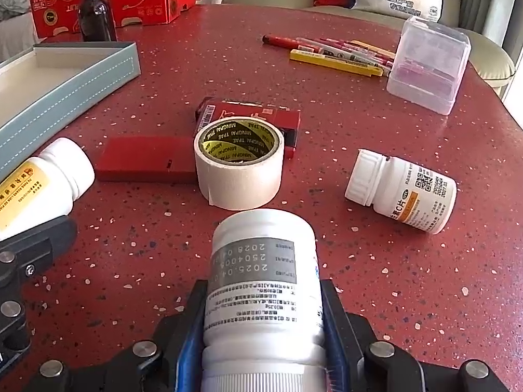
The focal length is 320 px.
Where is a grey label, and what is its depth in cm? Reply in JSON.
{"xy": [254, 259], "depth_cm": 9.6}
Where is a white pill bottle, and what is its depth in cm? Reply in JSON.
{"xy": [262, 321], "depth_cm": 8.4}
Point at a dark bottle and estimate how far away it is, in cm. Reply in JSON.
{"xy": [95, 11], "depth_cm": 27.8}
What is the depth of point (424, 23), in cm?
24.8
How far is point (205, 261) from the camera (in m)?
0.15
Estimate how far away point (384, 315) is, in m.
0.13
